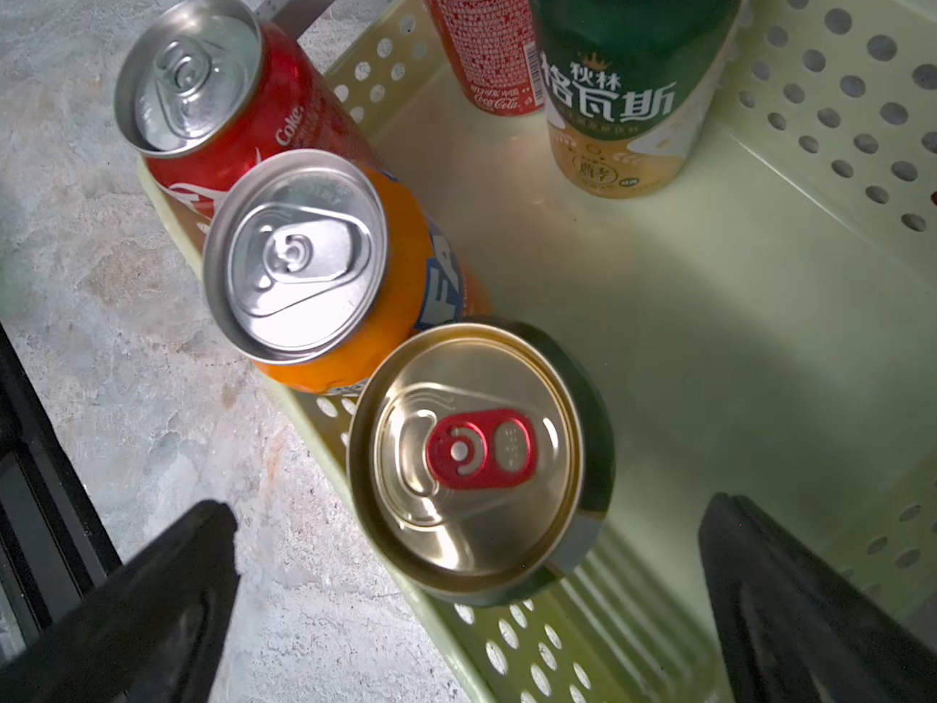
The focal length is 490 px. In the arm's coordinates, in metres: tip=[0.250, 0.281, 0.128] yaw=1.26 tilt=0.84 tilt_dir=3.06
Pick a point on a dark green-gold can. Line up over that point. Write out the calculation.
Dark green-gold can: pixel (471, 456)
Spot straight below the gripper: (492, 596)
Error right in the image ≈ -0.004 m
Error up in the image ≈ 0.026 m
Image right, in the arm's axes = (cos(yaw), sin(yaw)) = (cos(1.26), sin(1.26)) = (0.306, 0.952)
Image up, in the arm's axes = (-sin(yaw), cos(yaw)) = (-0.952, 0.306)
Move = error right × image right + error up × image up = -0.004 × (0.306, 0.952) + 0.026 × (-0.952, 0.306) = (-0.026, 0.004) m
Goal = tip + move = (0.250, 0.281) + (-0.026, 0.004) = (0.224, 0.285) m
Length of the move = √((-0.026)² + 0.004²) = 0.026 m
Lined up before moving (within 0.02 m)? 0.026 ≥ 0.02, so no
